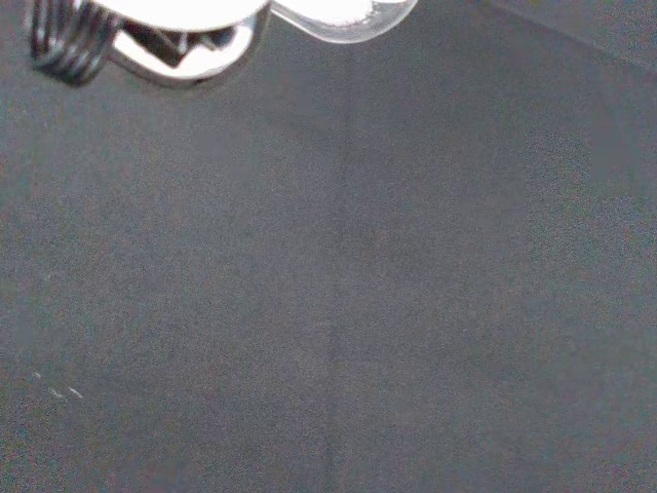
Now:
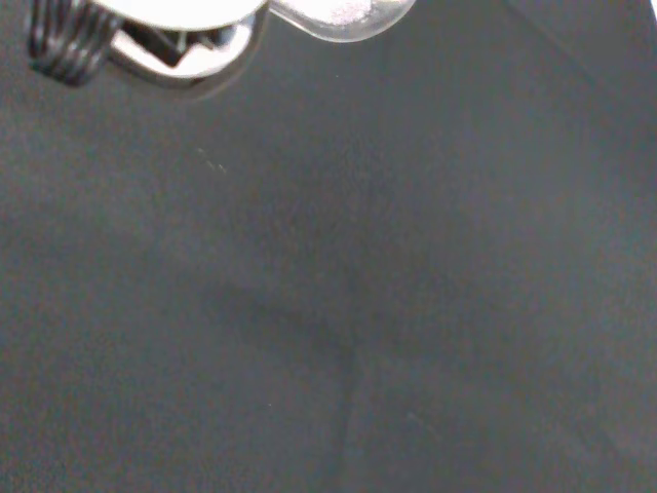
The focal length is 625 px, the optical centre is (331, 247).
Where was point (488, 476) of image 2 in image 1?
out of view
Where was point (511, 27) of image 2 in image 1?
[530, 51]
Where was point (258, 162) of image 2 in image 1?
[144, 364]
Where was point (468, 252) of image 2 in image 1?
[509, 395]
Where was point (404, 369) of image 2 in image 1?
out of view
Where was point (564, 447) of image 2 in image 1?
out of view
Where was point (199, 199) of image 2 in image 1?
[39, 460]
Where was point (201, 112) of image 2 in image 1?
[49, 315]
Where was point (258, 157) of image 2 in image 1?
[145, 356]
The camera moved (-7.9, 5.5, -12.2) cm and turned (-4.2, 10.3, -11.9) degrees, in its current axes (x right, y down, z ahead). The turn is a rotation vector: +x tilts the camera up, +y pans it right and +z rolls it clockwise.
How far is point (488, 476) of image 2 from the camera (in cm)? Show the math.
In image 1: out of view, so can't triangulate
Estimated depth ≈ 36.3 cm
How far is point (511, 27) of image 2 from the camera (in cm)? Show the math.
In image 1: (530, 51)
Lens distortion: small
Without the rotation = (530, 51) rotated by (4.2, -10.3, 11.9) degrees = (455, 43)
Shift in x = 455 − 511 = -56 px
Pixels from centre = 455 − 331 = 124 px
Depth = (focal length × move right − pixels from centre × move ahead) ÷ shift = (625 × (-7.9) − 124 × (-12.2)) ÷ (-56) = (-4937.5 − (-1512.8)) ÷ (-56) = -3424.7 ÷ (-56) = 61.2 cm
